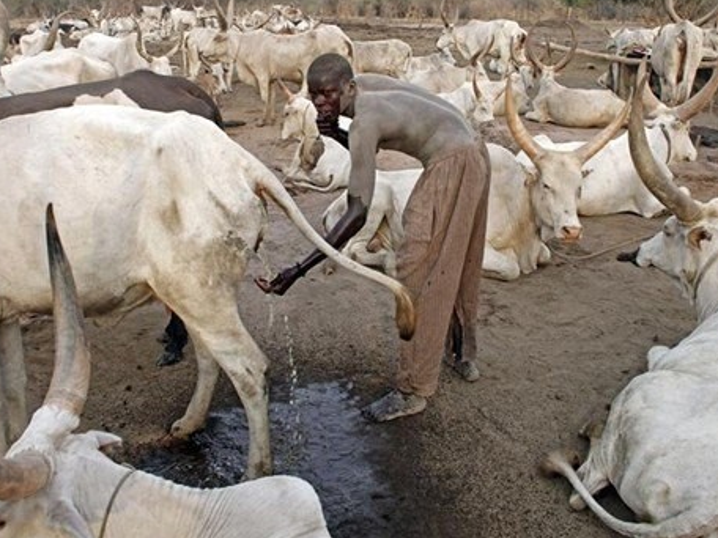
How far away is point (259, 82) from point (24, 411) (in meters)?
11.0

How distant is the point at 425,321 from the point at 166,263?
147 cm

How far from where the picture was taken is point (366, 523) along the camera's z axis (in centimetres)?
347

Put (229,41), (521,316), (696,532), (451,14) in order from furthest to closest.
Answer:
(451,14) → (229,41) → (521,316) → (696,532)

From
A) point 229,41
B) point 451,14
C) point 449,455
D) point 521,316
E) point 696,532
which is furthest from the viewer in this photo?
point 451,14

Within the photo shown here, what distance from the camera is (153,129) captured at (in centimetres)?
349

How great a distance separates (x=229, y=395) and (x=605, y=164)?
16.8ft

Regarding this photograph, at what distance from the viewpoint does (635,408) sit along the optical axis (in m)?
3.50

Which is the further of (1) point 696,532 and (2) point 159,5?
(2) point 159,5

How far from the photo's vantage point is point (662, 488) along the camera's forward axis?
3.13m

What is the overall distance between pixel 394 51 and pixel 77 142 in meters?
13.8

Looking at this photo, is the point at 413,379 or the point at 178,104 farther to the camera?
the point at 178,104

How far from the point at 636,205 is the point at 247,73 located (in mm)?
8816

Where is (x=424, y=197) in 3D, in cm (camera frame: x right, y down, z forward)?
(35, -38, 412)

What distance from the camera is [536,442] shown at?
409 centimetres

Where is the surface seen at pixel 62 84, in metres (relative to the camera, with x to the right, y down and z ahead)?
(-3.65, -2.28, 9.65)

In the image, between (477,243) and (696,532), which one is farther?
(477,243)

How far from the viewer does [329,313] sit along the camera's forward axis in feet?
18.6

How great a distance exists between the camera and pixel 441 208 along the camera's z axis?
413 cm

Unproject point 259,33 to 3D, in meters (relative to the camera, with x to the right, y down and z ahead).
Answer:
(-1.87, -4.41, 14.56)

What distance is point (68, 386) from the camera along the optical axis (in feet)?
7.85

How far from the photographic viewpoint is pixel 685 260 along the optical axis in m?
4.70

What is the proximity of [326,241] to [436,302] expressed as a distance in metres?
0.80
